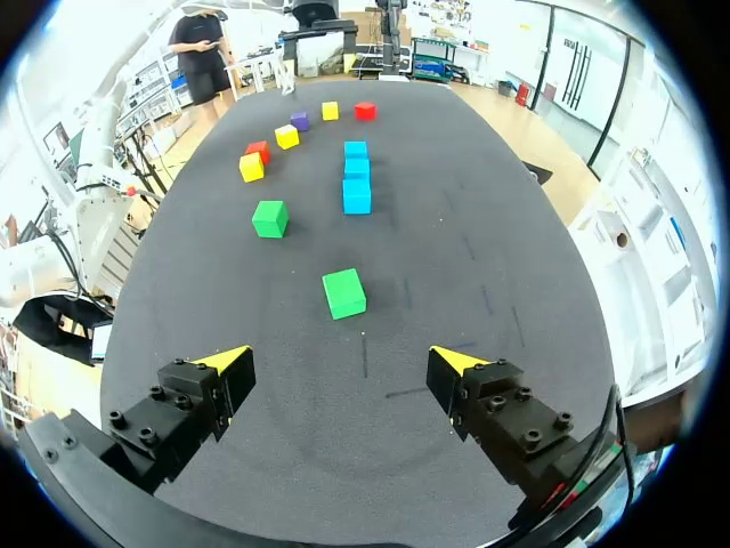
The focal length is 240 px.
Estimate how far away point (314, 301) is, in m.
0.22
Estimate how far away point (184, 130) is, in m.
2.23
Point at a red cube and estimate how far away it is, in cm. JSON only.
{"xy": [259, 147], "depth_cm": 32.6}
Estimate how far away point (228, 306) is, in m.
0.22
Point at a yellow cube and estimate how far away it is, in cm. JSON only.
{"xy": [288, 136], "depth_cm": 35.3}
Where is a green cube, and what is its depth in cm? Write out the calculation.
Location: (343, 288)
Edge pixels: (340, 272), (350, 315)
Apparent size = √((350 − 340)² + (315 − 272)²) = 44 px
Physical size ≈ 3.8 cm
Depth = focal length × physical size ÷ apparent size = 240 × 3.8 ÷ 44 = 20.7 cm
